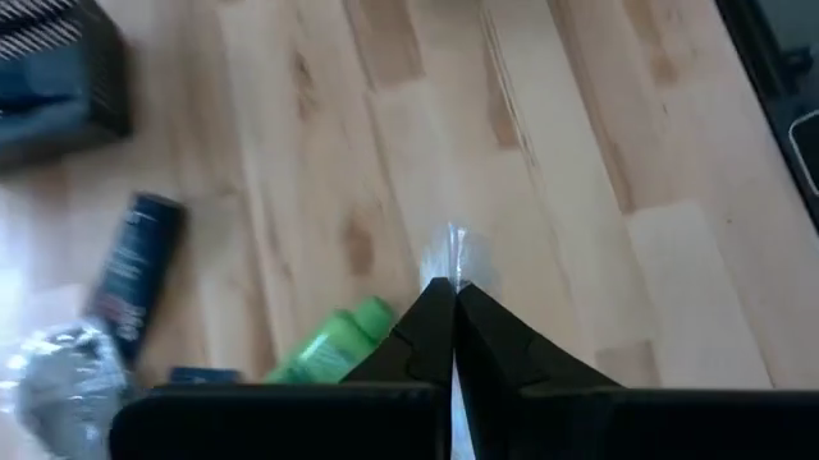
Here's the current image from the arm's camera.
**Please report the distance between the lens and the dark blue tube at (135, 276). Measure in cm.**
about 25.3 cm

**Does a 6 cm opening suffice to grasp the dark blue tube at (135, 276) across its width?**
yes

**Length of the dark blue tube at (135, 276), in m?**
about 0.092 m

